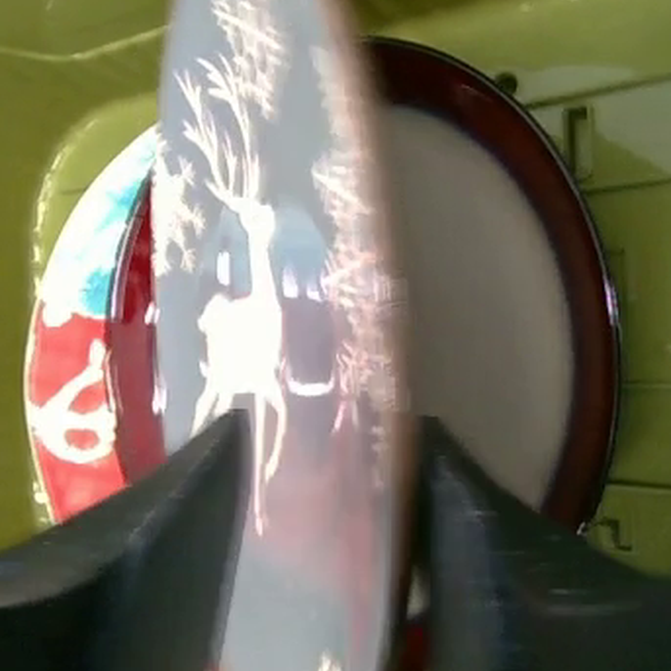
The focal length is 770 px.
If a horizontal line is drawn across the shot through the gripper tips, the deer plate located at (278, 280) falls above it.
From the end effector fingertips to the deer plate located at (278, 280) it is 3 cm.
